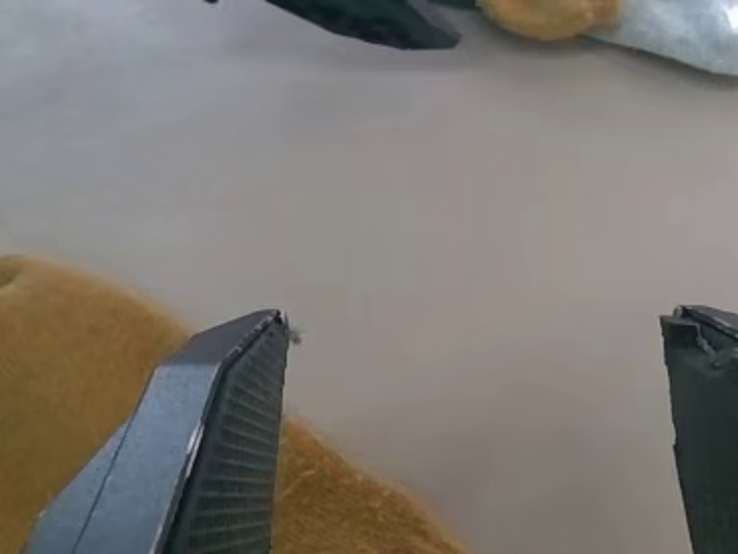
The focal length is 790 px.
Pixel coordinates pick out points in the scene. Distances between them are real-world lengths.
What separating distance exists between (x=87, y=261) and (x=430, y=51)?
145mm

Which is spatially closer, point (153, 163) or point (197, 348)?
point (197, 348)

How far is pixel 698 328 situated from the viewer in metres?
0.091

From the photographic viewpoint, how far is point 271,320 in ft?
0.337

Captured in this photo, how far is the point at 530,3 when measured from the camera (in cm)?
27.5

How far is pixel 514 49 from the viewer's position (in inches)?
11.39

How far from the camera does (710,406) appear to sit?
8.5cm

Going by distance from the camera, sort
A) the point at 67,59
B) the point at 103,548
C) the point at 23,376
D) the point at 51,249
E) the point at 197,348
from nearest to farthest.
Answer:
the point at 103,548 → the point at 197,348 → the point at 23,376 → the point at 51,249 → the point at 67,59

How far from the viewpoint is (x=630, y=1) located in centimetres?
28.4

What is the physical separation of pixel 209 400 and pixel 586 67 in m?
0.246

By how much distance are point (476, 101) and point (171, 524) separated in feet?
0.738

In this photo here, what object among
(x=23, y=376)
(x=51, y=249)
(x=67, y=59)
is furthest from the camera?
(x=67, y=59)

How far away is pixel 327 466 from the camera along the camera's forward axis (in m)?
0.159

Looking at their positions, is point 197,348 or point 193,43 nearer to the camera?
point 197,348

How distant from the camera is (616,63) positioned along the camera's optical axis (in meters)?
0.286

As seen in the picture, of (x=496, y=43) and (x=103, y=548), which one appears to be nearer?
(x=103, y=548)

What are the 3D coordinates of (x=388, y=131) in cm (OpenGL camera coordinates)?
(0.6, 4.7, -25.4)

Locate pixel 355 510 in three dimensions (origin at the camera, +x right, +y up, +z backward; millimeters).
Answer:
(-2, -45, -152)

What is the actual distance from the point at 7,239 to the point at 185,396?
0.544ft

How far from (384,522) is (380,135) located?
13.7 cm

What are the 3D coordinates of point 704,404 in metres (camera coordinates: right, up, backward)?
(0.038, -0.014, -0.087)

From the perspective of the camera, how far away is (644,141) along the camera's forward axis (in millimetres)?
258

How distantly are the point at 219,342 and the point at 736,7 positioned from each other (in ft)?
0.882
